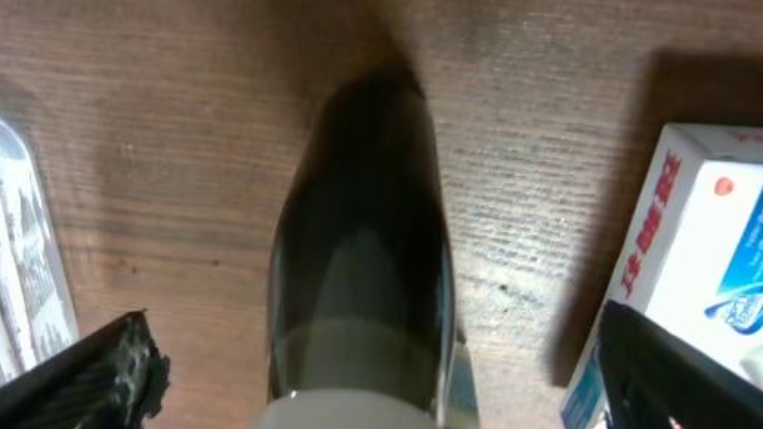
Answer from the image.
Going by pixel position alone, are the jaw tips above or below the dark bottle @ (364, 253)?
below
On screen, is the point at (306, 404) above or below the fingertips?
below
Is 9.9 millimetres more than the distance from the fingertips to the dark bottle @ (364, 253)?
no
